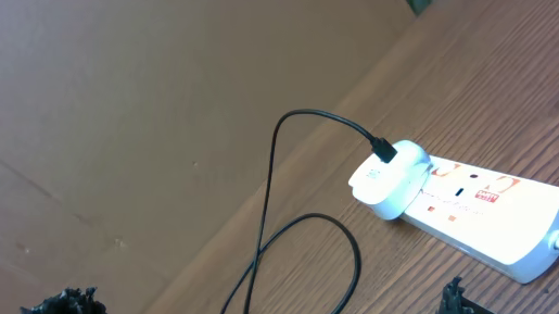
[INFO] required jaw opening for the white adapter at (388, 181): 7 cm
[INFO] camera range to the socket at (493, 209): 24 cm
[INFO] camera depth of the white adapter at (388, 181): 30 cm
